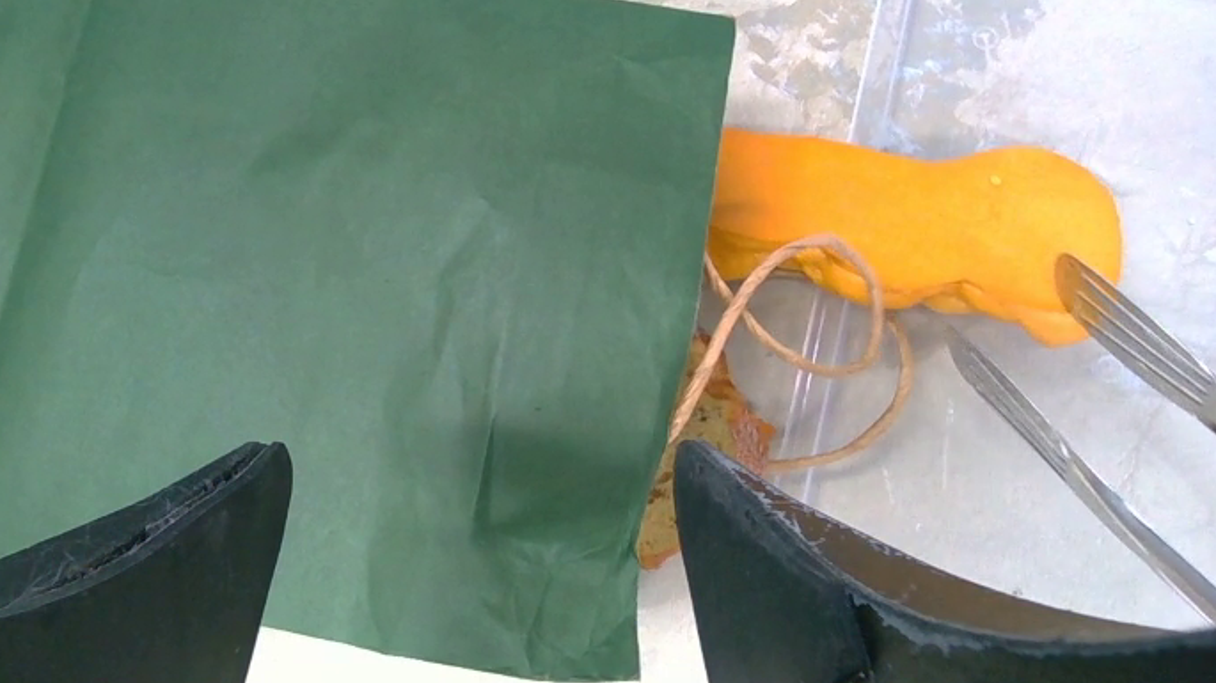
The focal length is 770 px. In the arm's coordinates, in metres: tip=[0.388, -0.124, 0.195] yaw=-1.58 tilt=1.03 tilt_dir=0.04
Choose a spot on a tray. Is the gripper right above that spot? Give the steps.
Tray: at (1067, 29)
Going straight down, the gripper lands at: (511, 459)
Gap right in the picture: about 0.233 m
Gap up in the picture: about 0.186 m
Picture right, in the arm's axes = (cos(yaw), sin(yaw)) = (cos(-1.58), sin(-1.58)) = (-0.009, -1.000)
Picture up, in the arm's axes = (-sin(yaw), cos(yaw)) = (1.000, -0.009)
Move = gap right * picture right + gap up * picture up = 0.233 * (-0.009, -1.000) + 0.186 * (1.000, -0.009) = (0.184, -0.235) m
New position = tip + move = (0.388, -0.124) + (0.184, -0.235) = (0.572, -0.359) m
Distance to move = sqrt(0.184^2 + (-0.235)^2) = 0.298 m
Lined up (within 0.02 m)? 0.298 >= 0.02, so no
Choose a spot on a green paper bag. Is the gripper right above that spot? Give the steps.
Green paper bag: at (288, 197)
Going straight down, the gripper lands at: (511, 459)
Gap right in the picture: about -0.069 m
Gap up in the picture: about 0.079 m
Picture right, in the arm's axes = (cos(yaw), sin(yaw)) = (cos(-1.58), sin(-1.58)) = (-0.009, -1.000)
Picture up, in the arm's axes = (-sin(yaw), cos(yaw)) = (1.000, -0.009)
Move = gap right * picture right + gap up * picture up = -0.069 * (-0.009, -1.000) + 0.079 * (1.000, -0.009) = (0.080, 0.068) m
New position = tip + move = (0.388, -0.124) + (0.080, 0.068) = (0.468, -0.056) m
Distance to move = sqrt(0.080^2 + 0.068^2) = 0.105 m
Lined up (within 0.02 m)? 0.105 >= 0.02, so no
